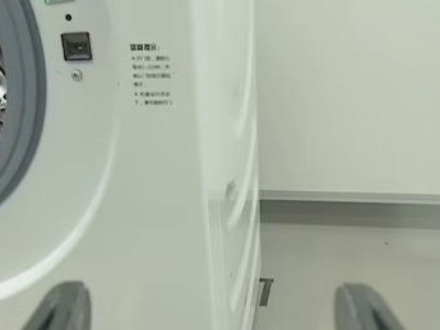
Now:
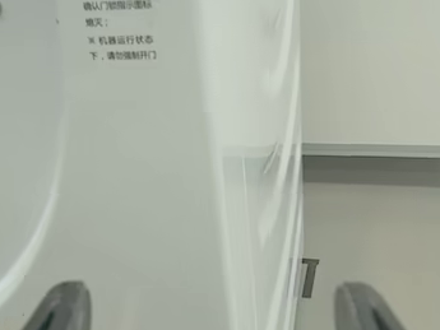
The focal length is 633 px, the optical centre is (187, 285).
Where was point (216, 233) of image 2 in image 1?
[202, 211]
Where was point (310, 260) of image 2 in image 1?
[266, 280]
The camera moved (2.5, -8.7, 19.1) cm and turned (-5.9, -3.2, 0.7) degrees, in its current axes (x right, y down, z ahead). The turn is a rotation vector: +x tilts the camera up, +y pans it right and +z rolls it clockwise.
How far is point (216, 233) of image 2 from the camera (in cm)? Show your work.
Match in image 1: (202, 211)
Lens distortion: small
With the camera's turn undone = (202, 211) rotated by (5.9, 3.2, -0.7) degrees = (237, 143)
Shift in y = 143 − 233 = -90 px
Pixels from centre = 143 − 285 = -142 px
Depth = (focal length × move down − pixels from centre × move ahead) / shift = (633 × (-8.7) − (-142) × 19.1) / (-90) = (-5507.1 − (-2712.2)) / (-90) = -2794.9 / (-90) = 31.1 cm
